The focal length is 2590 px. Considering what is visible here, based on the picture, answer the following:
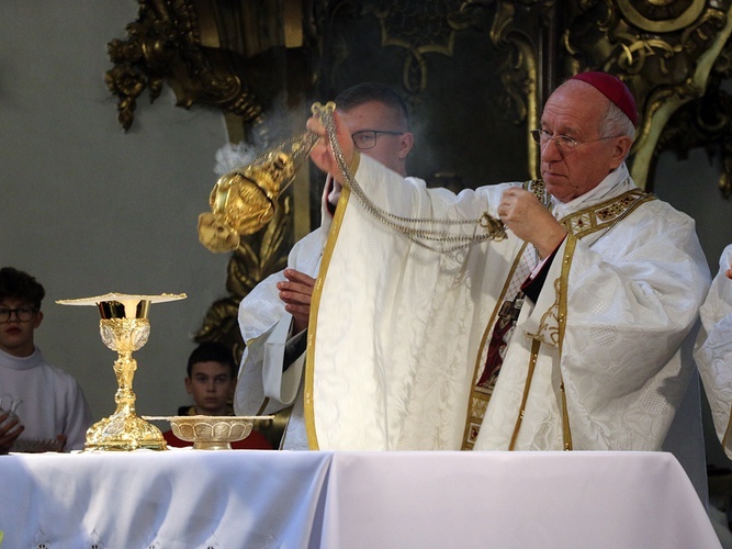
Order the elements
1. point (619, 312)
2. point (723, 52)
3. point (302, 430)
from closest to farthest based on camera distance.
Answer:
1. point (619, 312)
2. point (302, 430)
3. point (723, 52)

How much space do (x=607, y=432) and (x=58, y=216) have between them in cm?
573

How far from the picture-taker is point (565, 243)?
22.9 ft

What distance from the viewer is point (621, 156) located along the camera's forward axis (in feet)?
25.9

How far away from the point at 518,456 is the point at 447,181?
7258mm

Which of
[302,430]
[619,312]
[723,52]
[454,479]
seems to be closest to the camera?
[454,479]

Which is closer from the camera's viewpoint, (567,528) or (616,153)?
(567,528)

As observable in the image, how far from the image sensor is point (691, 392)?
301 inches

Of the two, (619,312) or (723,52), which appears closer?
(619,312)

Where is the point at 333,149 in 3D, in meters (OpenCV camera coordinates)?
(-0.08, -0.32, 6.63)

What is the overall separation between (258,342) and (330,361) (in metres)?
1.81

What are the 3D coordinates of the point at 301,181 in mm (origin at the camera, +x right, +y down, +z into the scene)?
(-302, -433, 12102)

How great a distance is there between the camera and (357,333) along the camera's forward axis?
259 inches

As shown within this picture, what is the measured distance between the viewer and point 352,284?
669cm

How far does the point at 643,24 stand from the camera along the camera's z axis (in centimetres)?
1228

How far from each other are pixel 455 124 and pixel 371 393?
597cm

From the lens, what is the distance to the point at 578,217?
7762 millimetres

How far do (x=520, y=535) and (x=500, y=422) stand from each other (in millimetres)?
2198

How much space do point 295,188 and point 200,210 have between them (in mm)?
569

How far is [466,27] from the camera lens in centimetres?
1237

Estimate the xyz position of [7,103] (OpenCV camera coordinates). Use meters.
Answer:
(-1.65, -0.79, 11.96)

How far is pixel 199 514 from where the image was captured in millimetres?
4945

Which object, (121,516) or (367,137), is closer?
(121,516)
